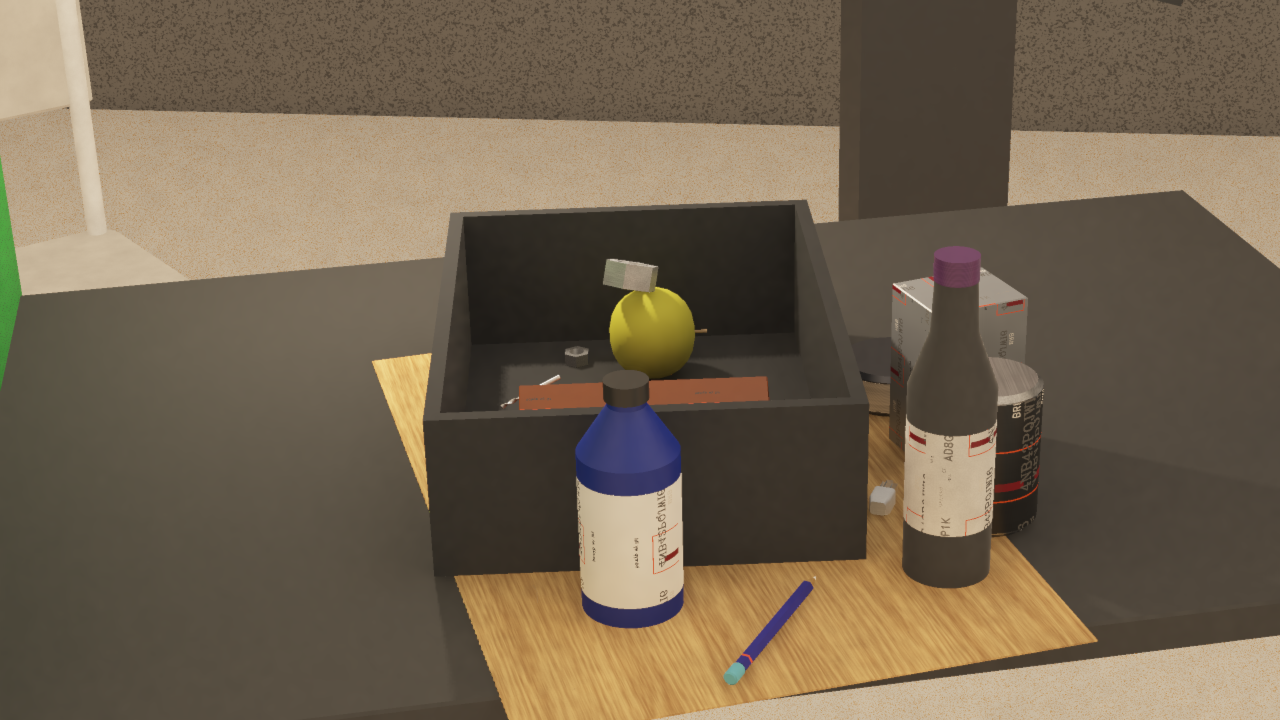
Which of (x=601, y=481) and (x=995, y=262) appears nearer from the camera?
(x=601, y=481)

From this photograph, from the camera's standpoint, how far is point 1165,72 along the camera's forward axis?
4.762 m

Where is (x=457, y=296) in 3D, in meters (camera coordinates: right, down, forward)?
(-0.143, -0.050, 1.672)

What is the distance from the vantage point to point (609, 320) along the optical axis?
1828 millimetres

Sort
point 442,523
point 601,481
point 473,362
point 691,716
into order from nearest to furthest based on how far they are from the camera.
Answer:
point 601,481 < point 442,523 < point 473,362 < point 691,716

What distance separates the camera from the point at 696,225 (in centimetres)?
179.5

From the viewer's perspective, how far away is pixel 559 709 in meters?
1.327

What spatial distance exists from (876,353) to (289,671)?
0.575 m

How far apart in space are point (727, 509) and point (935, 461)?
0.150 meters

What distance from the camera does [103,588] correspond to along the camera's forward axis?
148.0 centimetres

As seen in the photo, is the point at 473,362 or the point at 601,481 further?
the point at 473,362

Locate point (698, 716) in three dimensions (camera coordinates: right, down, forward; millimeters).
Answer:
(75, 459, 2751)

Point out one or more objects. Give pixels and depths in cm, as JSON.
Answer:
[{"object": "nut", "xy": [630, 275], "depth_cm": 170.6}]

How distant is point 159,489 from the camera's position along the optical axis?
1613 millimetres

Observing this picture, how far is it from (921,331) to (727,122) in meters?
3.438

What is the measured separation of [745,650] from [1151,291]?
715mm

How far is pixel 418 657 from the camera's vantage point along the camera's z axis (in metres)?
1.388

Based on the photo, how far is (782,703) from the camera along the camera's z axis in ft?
9.099
